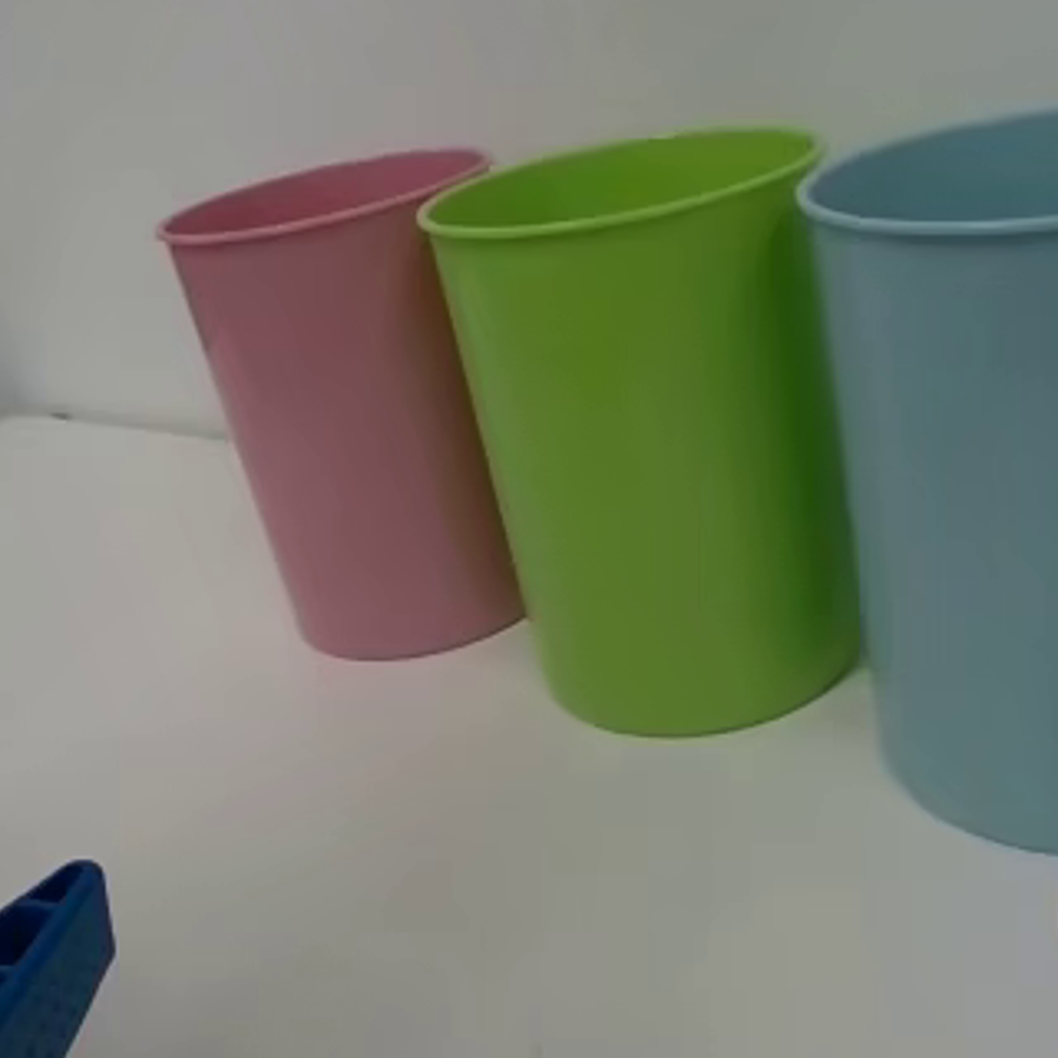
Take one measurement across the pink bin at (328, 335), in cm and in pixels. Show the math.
Real span ≈ 26.4 cm
Edge pixels: (317, 171), (436, 649)
Apparent span = √((436 − 317)² + (649 − 171)²) = 493 px
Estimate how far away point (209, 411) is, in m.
1.041
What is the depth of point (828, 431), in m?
0.526
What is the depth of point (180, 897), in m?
0.516
